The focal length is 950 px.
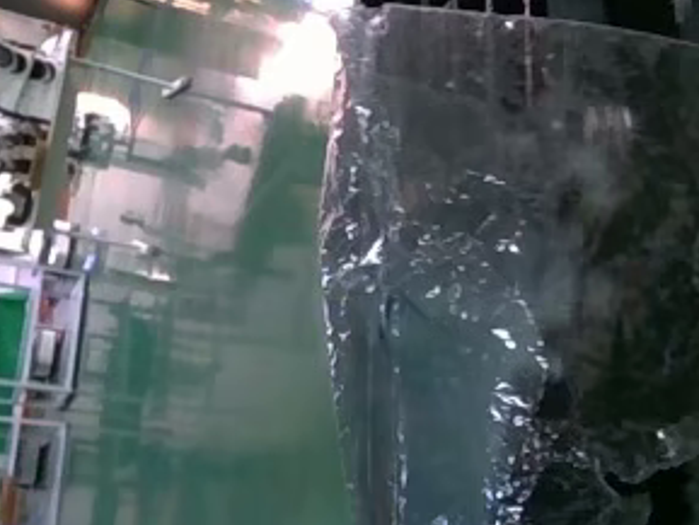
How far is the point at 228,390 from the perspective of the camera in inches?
149.37

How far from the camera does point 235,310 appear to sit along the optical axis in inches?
153.16

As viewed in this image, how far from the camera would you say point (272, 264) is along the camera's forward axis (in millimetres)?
3607

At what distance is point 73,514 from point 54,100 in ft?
8.988

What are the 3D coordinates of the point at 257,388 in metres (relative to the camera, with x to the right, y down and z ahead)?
(-0.338, 0.465, 3.492)

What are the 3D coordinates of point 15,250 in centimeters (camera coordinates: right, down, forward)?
(-229.1, -7.9, 650.8)

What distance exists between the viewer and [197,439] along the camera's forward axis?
4.033 m

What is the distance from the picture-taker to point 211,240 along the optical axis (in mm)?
4362

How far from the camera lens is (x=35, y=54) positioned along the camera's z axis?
4.589 metres

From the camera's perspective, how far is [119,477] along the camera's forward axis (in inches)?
199.09

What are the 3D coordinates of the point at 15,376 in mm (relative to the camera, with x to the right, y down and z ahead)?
(-2160, 739, 6106)

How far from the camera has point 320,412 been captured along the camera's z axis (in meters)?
2.960

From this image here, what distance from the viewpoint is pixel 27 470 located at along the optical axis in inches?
248.17
